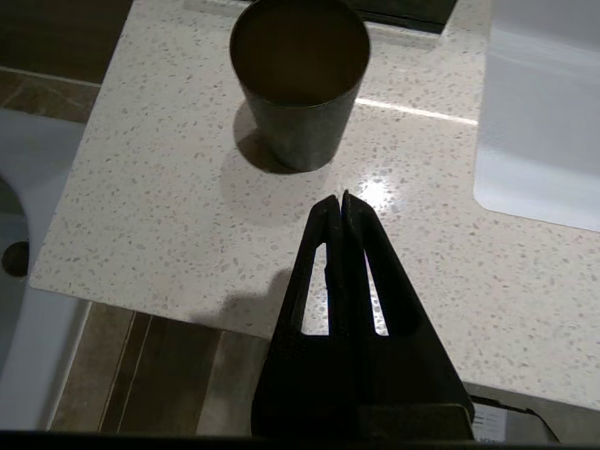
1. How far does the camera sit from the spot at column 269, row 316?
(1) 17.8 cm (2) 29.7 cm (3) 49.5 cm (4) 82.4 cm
2
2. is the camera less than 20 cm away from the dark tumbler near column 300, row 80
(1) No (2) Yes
1
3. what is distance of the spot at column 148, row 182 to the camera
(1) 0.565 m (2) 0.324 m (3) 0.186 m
2
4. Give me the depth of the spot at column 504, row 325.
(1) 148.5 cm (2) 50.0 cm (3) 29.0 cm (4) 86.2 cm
3
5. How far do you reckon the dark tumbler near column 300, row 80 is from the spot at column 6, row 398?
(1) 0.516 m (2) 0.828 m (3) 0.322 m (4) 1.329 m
1
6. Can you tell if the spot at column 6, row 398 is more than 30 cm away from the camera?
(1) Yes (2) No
1
